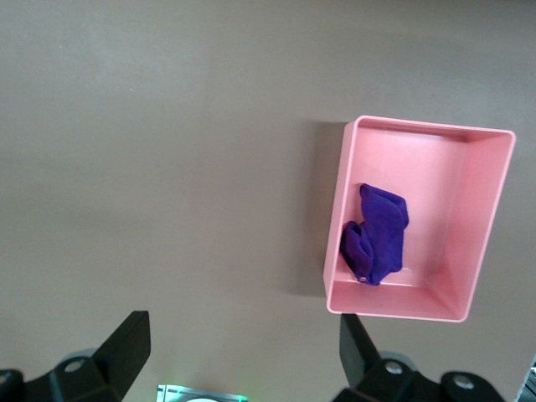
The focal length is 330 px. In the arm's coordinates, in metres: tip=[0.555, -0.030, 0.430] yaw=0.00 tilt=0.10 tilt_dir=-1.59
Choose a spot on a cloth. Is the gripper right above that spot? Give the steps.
Cloth: pixel (378, 234)
Going straight down, the gripper lands at: (262, 184)
Gap right in the picture ~ 0.200 m
Gap up in the picture ~ -0.082 m
Picture right, in the arm's axes = (cos(yaw), sin(yaw)) = (cos(0.00), sin(0.00)) = (1.000, 0.000)
Picture up, in the arm's axes = (-sin(yaw), cos(yaw)) = (0.000, 1.000)
Move = gap right * picture right + gap up * picture up = 0.200 * (1.000, 0.000) + (-0.082) * (0.000, 1.000) = (0.200, -0.082) m
Goal = tip + move = (0.555, -0.030) + (0.200, -0.082) = (0.755, -0.112) m
Length of the move = sqrt(0.200**2 + (-0.082)**2) = 0.216 m
Lined up (within 0.02 m)? 0.216 >= 0.02, so no
